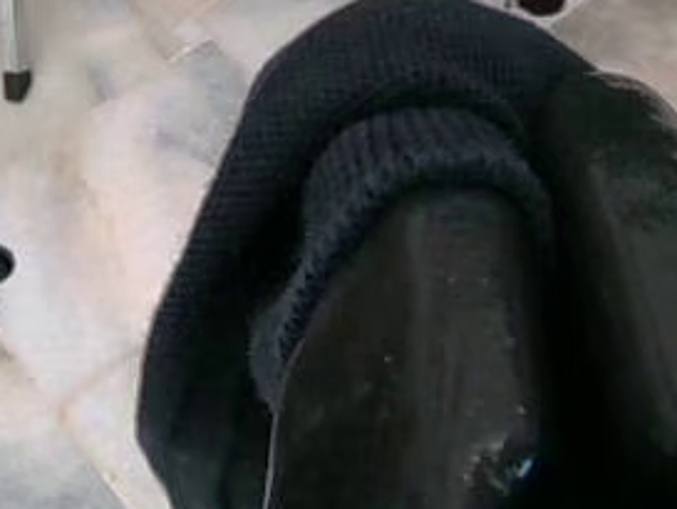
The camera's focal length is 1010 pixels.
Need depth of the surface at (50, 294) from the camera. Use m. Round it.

0.95

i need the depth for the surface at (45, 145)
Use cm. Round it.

104

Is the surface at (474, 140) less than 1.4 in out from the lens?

No.

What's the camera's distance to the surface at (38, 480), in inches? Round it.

34

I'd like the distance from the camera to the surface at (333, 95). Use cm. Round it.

8

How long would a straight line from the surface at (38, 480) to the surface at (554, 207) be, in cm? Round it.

86

